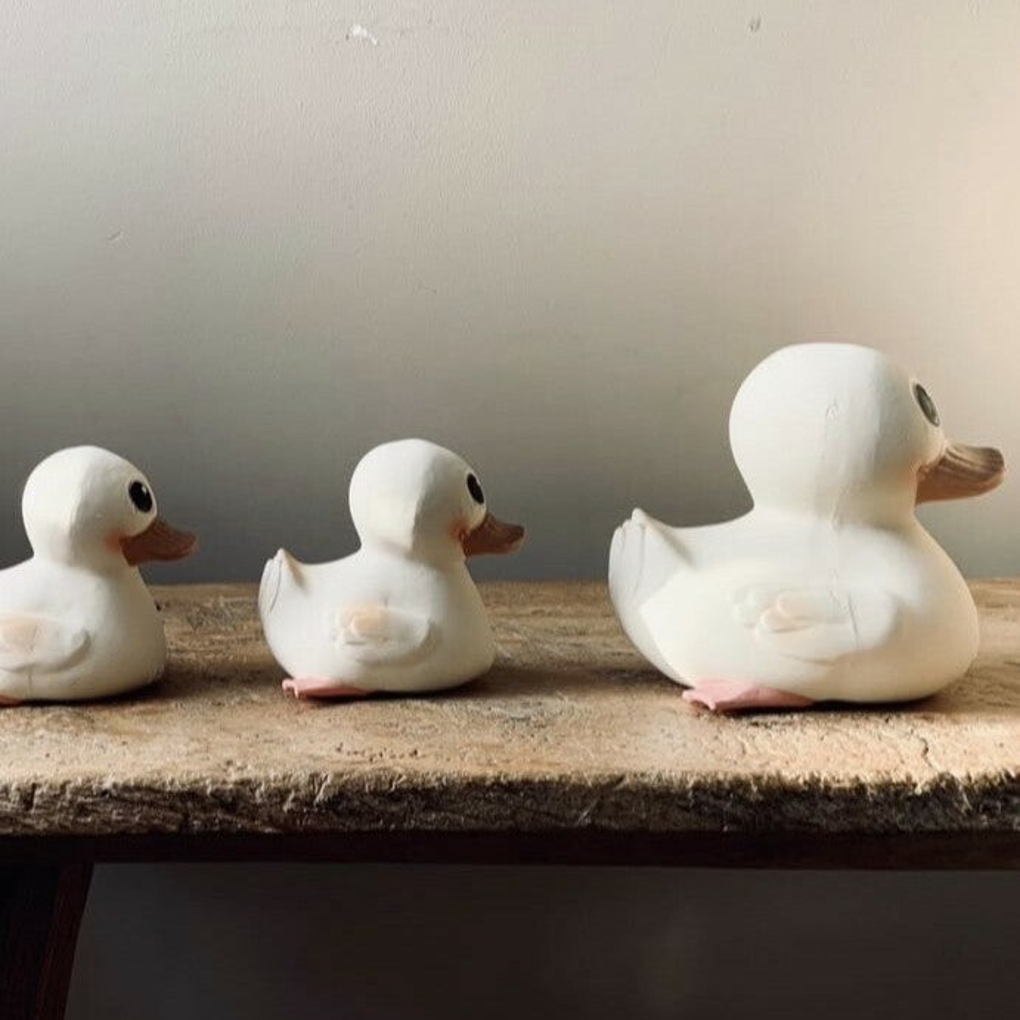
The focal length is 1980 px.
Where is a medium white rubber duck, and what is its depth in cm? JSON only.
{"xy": [814, 548], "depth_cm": 57.8}
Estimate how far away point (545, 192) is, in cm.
75.4
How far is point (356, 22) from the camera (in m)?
0.733
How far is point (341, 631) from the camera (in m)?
0.580
